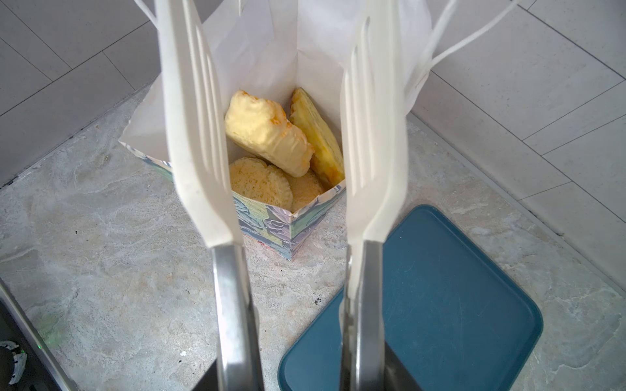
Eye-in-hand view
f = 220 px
- Would you need to slide right to line up with the fake bread at (267, 135)?
(1) Yes
(2) No
- (2) No
- For the gripper to line up with the fake bread at (267, 135), what vertical move in the gripper's own frame is needed?
(1) 53 mm up
(2) 53 mm down
- (1) 53 mm up
- For this image, determine the depth of the fake bread at (267, 135).
(1) 86 mm
(2) 55 mm
(3) 208 mm
(4) 133 mm
- (3) 208 mm
